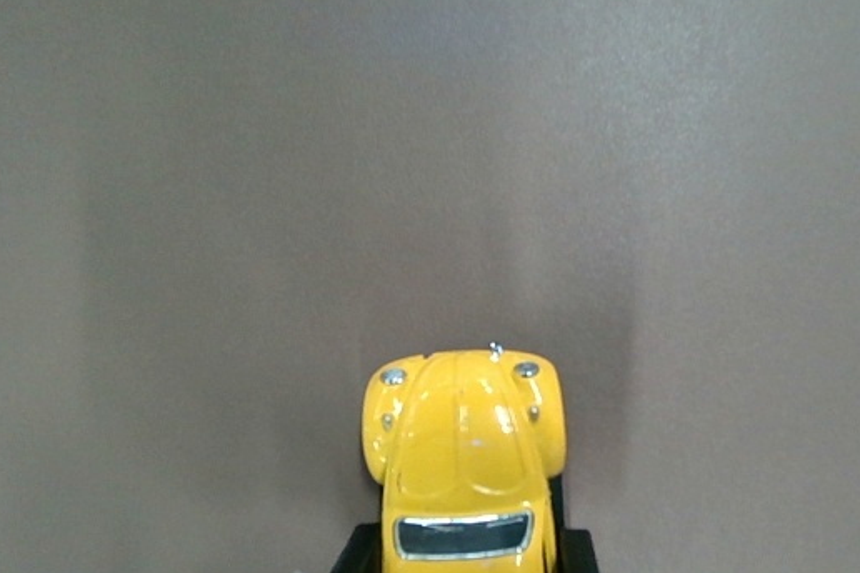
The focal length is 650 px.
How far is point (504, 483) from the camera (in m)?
0.134
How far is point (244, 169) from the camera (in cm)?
16.4
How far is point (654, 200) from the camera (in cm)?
16.8
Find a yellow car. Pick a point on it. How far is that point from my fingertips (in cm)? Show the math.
Where the fingertips would meet: at (476, 563), depth ~ 16.4 cm
Yellow car: at (465, 433), depth ~ 13.5 cm
Ahead = object depth - fingertip depth = 13.5 - 16.4 = -2.9 cm
Right of the fingertips ~ 0.0 cm
Down from the fingertips ~ -3.8 cm
Straight-line distance = sqrt(ahead**2 + right**2 + down**2) = sqrt((-2.9)**2 + 0.0**2 + (-3.8)**2) = 4.8 cm
